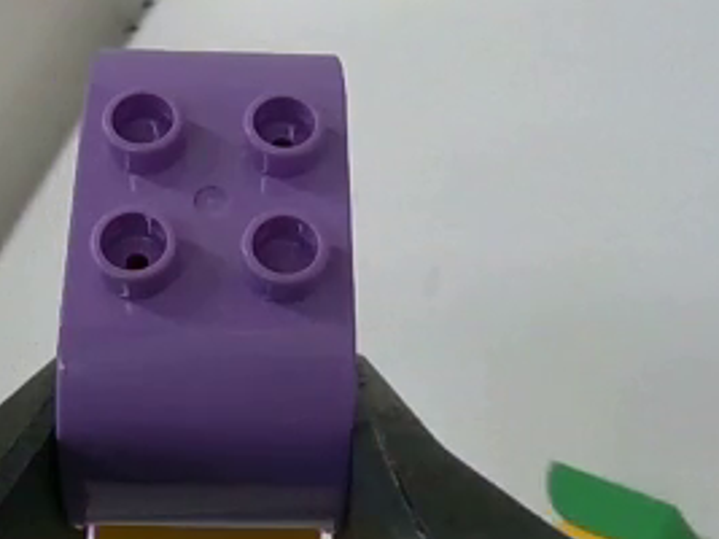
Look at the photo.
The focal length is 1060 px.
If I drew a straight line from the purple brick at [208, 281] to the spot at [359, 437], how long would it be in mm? approximately 23 mm
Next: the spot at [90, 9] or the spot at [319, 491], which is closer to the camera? the spot at [319, 491]
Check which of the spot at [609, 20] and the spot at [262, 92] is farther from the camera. the spot at [609, 20]
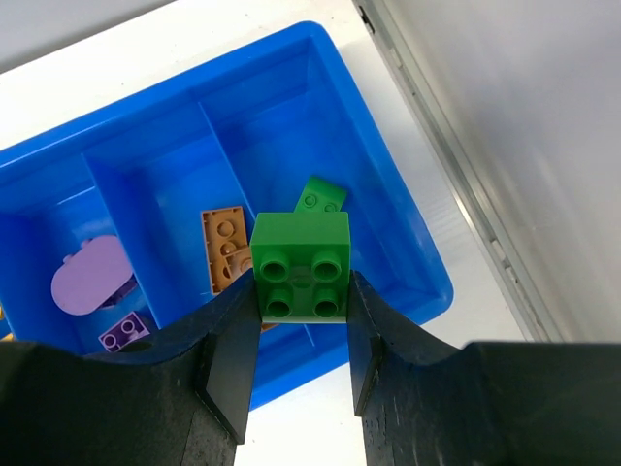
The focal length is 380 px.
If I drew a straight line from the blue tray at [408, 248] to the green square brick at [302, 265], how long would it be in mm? approximately 128 mm
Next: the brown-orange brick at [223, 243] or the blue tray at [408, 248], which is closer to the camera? the blue tray
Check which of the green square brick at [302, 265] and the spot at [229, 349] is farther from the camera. the green square brick at [302, 265]
